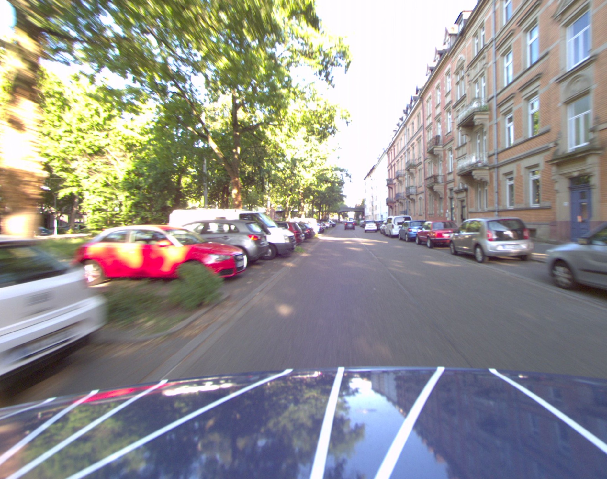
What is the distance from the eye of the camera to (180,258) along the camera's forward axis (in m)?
7.16

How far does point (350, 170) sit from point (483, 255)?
30.1m

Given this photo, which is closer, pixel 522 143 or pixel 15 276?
pixel 15 276

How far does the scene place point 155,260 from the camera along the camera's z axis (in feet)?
23.7

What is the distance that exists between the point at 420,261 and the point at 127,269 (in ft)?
29.4

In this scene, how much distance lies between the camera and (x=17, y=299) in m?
2.85

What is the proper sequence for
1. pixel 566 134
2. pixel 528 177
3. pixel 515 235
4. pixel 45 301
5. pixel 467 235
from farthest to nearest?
pixel 528 177, pixel 566 134, pixel 467 235, pixel 515 235, pixel 45 301

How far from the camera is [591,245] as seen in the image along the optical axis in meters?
4.61

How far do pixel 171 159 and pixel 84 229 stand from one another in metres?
11.4

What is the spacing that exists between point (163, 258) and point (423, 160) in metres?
32.6

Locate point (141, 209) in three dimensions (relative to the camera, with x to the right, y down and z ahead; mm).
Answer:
(-12448, -2519, 25082)

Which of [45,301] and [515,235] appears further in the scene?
[515,235]

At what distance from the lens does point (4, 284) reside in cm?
337

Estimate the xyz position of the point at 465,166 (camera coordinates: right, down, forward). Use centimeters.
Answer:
(1318, -590, 2198)

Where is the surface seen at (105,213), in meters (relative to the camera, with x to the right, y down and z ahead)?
(-14.74, -2.08, 24.59)

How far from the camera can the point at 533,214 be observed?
13537 millimetres

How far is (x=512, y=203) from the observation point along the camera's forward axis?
16226 millimetres

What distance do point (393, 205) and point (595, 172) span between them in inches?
1819

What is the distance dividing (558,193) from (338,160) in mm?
18602

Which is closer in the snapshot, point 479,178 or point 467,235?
point 467,235

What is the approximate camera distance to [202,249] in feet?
25.5

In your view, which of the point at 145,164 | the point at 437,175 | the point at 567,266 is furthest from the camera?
the point at 437,175

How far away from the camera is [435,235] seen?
13.4 metres
